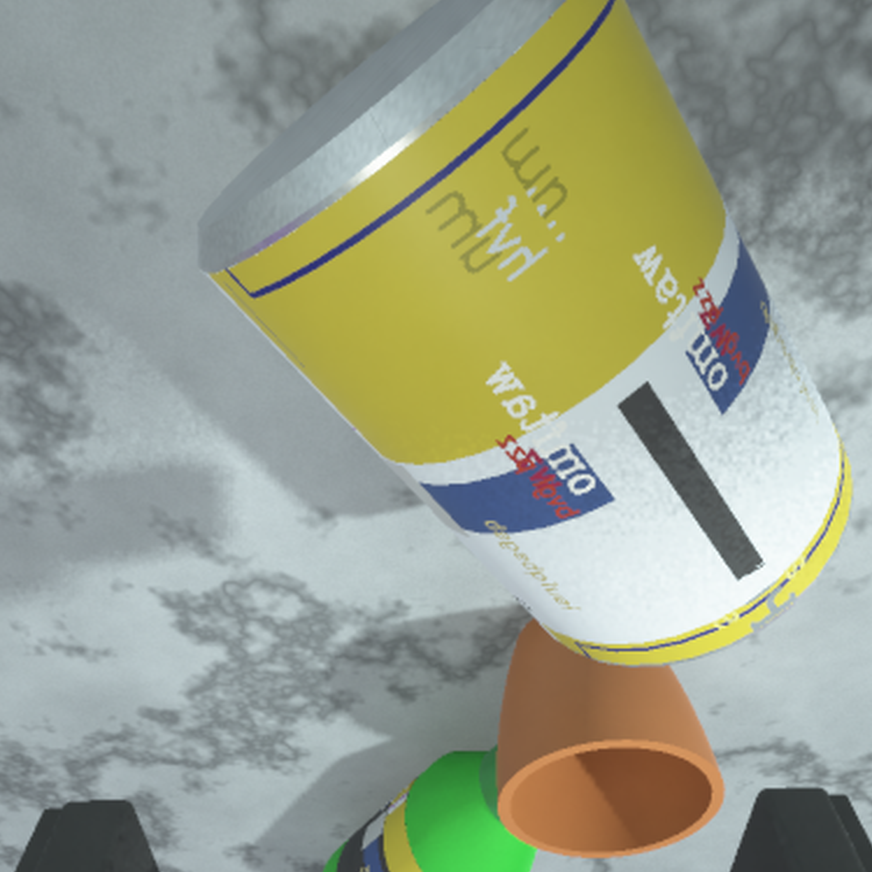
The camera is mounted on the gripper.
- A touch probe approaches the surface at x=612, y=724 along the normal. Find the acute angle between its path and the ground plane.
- 2°
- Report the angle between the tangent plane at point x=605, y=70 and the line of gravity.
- 38°
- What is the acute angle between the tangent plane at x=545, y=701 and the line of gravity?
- 6°
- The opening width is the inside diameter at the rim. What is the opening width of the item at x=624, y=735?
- 55 mm
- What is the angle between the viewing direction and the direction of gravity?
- 36°
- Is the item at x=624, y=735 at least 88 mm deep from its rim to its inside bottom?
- nope
